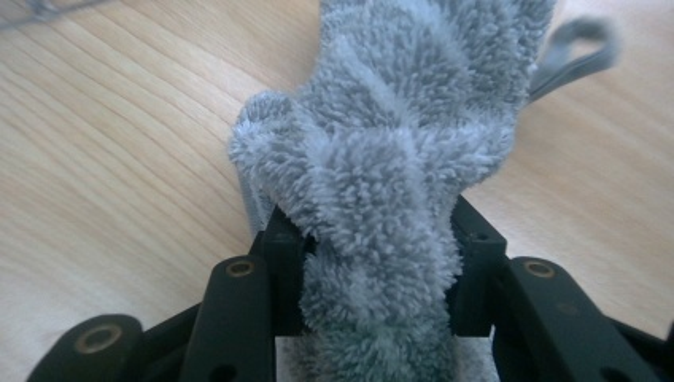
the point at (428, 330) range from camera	7.5 cm.
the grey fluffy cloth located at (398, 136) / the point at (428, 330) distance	4.3 cm.
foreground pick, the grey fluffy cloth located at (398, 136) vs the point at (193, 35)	The grey fluffy cloth located at (398, 136).
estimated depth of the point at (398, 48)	7.3 cm.
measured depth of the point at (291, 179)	7.6 cm.
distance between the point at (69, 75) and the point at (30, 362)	12.0 cm.
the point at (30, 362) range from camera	12.8 cm.
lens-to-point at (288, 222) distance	8.1 cm.
